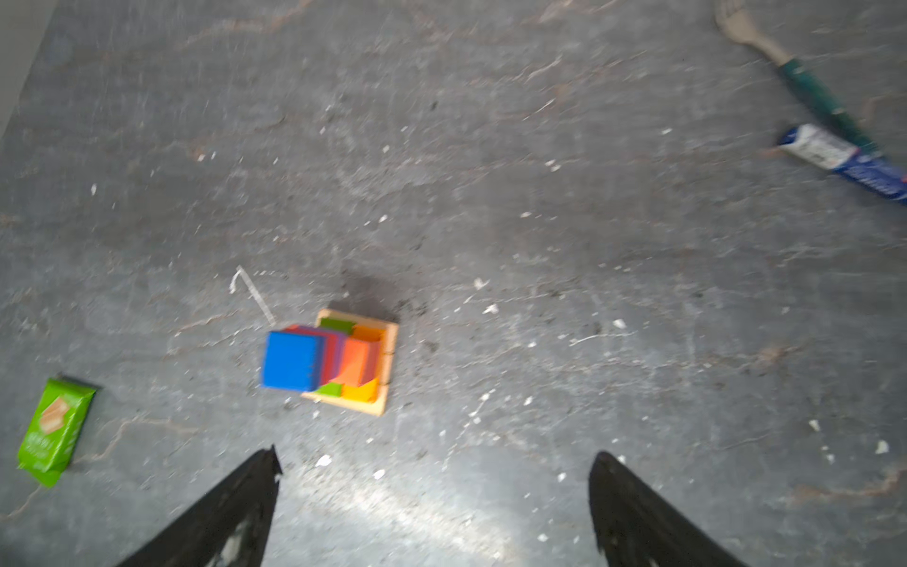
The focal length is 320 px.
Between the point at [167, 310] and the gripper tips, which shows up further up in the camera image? the point at [167, 310]
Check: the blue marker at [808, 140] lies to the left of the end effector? no
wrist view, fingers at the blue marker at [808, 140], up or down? up
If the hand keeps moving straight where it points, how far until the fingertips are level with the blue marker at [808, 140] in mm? 227 mm
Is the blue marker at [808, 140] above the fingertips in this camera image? yes
